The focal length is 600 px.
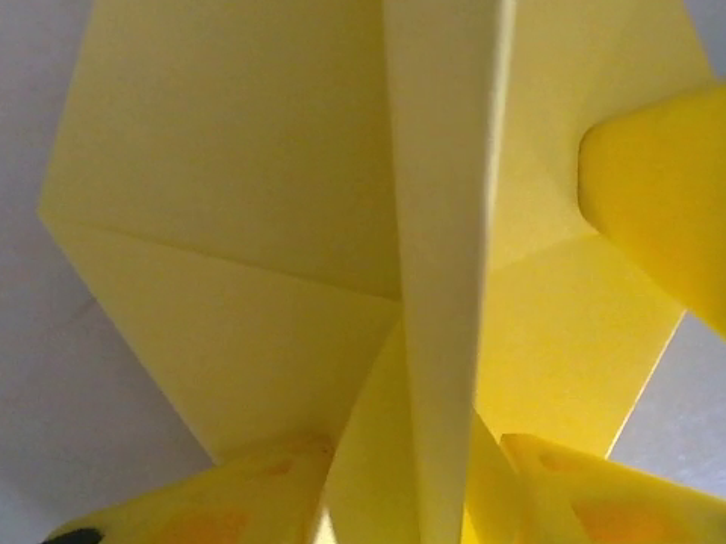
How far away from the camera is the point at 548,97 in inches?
3.86

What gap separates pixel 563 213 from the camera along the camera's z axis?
0.10 metres

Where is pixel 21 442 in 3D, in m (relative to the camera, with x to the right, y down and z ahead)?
(-0.050, 0.025, 0.092)

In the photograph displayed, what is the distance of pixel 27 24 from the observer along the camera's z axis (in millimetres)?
80

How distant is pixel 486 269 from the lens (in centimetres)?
10.1

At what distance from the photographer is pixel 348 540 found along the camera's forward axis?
0.09 metres

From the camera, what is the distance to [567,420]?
0.378ft

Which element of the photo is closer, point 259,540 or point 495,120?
point 259,540

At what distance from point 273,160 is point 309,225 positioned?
1.1 cm

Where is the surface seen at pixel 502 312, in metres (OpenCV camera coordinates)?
(0.025, 0.007, 0.105)

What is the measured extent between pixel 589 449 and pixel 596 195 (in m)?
0.06

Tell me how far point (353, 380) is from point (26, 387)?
0.05 metres

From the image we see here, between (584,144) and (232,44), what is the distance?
0.06 meters

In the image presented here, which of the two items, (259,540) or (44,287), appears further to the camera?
(44,287)

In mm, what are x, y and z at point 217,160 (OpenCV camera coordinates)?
(-21, -16, 88)

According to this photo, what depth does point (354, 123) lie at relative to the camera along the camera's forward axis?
3.62 inches

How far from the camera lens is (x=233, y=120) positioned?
0.09 metres

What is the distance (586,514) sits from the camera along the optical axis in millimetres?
68

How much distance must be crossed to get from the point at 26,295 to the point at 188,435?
0.03 m

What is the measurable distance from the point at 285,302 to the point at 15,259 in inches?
1.49
